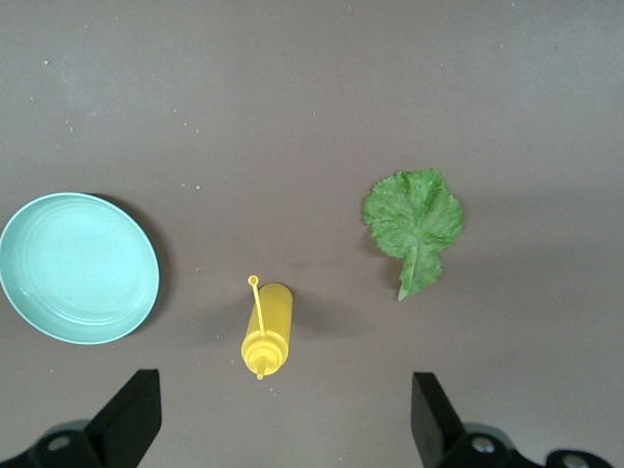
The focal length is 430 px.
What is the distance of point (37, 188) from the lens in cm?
54.0

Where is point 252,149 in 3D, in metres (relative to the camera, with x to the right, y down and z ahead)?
(-0.072, -0.104, 0.526)

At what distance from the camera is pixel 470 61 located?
50.0 cm

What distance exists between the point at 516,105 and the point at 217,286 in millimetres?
438

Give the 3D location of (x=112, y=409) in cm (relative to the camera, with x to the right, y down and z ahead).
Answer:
(-5.7, 5.0, 12.4)

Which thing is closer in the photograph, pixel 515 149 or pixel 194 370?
pixel 515 149

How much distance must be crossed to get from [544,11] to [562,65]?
65 millimetres

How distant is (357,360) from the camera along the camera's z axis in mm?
598

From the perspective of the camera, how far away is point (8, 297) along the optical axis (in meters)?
0.546

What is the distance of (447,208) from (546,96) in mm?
179

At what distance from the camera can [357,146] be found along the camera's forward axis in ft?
1.724

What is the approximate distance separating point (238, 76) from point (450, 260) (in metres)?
0.351

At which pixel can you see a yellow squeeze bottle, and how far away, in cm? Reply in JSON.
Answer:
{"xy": [268, 331], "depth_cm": 43.9}

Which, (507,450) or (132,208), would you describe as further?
(132,208)

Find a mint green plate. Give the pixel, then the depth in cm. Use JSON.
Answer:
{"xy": [78, 266], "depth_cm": 55.9}

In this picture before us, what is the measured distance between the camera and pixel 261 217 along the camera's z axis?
0.548m

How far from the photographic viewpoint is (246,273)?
22.30 inches

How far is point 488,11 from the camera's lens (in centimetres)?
48.6

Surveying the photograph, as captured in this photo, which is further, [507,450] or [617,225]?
[617,225]

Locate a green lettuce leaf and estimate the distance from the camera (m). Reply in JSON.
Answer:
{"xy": [412, 221], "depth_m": 0.537}
